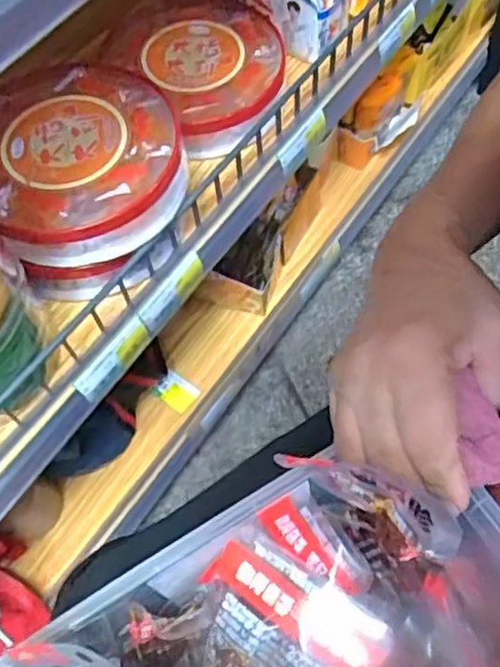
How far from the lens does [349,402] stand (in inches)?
11.23

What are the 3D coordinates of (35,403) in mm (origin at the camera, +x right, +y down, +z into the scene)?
(-167, 56, 552)

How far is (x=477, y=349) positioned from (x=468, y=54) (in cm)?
94.5

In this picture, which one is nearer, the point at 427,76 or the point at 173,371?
the point at 173,371

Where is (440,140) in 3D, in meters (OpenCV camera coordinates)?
(0.323, -0.325, 1.112)

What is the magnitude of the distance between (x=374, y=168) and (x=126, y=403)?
0.492m

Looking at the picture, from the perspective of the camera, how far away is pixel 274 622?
0.842 feet

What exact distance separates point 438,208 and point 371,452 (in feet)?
0.402

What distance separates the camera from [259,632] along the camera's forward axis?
258 mm

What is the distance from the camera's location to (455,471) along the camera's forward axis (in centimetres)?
26.5

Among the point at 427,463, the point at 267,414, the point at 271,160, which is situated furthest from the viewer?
the point at 267,414

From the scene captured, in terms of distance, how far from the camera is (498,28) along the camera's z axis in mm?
1073

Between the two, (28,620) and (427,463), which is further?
(28,620)

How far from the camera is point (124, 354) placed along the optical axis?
59.3 cm

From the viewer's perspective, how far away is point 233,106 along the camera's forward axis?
0.639 metres

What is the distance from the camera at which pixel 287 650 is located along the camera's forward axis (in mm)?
254

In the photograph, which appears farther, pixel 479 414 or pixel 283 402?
pixel 283 402

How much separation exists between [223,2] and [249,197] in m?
0.214

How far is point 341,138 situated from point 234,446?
0.453 m

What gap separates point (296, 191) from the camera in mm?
868

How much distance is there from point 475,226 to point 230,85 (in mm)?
385

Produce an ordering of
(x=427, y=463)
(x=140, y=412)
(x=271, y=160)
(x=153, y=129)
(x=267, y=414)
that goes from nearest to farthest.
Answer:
(x=427, y=463)
(x=153, y=129)
(x=271, y=160)
(x=140, y=412)
(x=267, y=414)

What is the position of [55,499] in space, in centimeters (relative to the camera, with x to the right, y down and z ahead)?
(-21.8, 19.0, 79.0)
